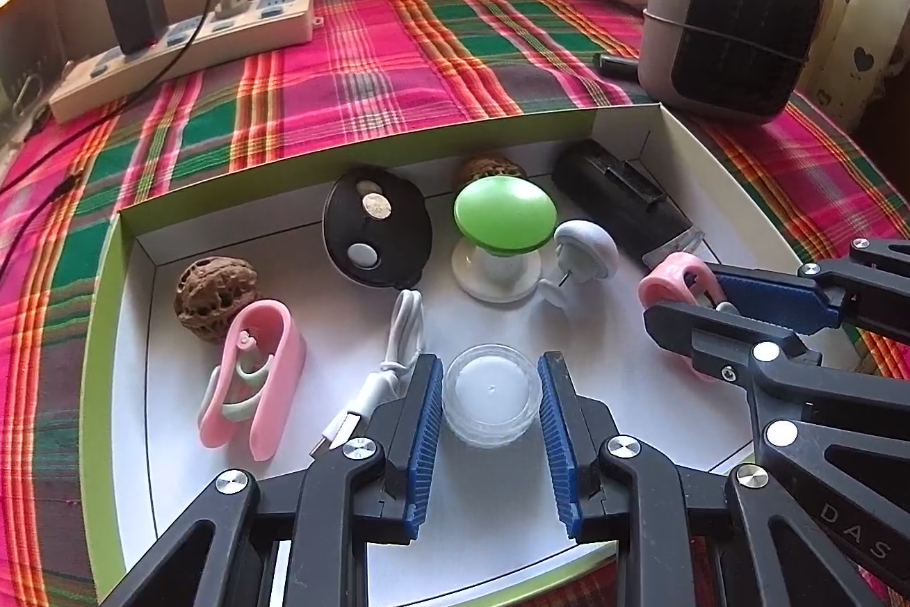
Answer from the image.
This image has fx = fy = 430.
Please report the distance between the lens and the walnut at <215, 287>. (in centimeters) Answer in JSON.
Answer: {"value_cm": 11.3}
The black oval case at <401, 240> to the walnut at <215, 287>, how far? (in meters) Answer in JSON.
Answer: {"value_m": 0.064}
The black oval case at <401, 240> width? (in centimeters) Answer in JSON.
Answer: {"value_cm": 3.9}
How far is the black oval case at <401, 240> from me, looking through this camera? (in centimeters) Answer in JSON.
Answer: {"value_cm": 14.3}
